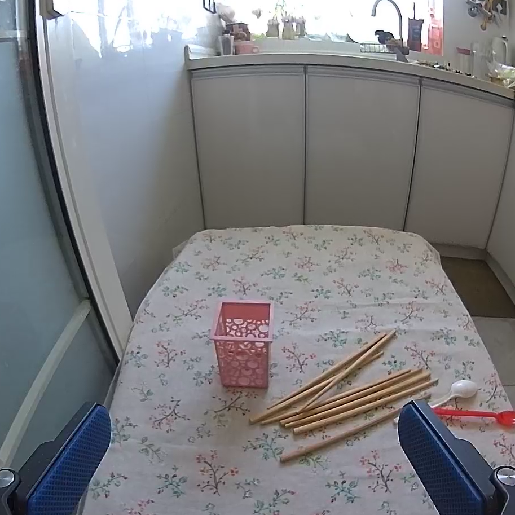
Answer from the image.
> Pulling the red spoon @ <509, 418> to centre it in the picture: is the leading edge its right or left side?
left
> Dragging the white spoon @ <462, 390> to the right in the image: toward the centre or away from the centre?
away from the centre
